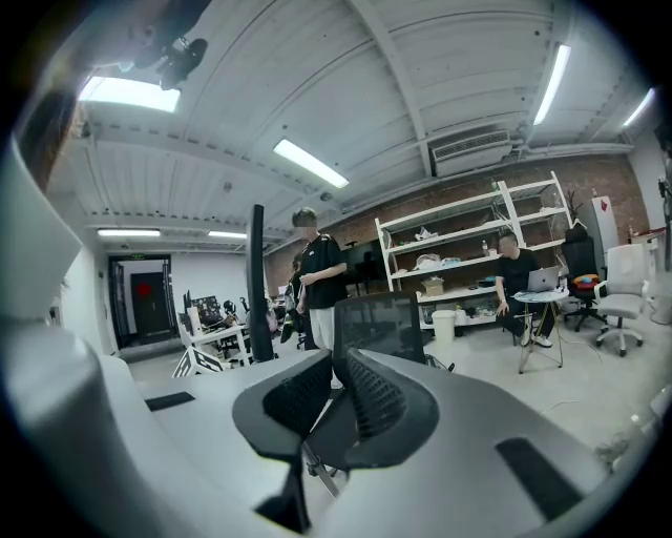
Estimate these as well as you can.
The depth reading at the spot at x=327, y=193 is 2.65 meters.
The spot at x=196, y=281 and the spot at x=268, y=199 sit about 3.75 meters from each other.
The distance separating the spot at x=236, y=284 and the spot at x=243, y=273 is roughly 0.46 meters.
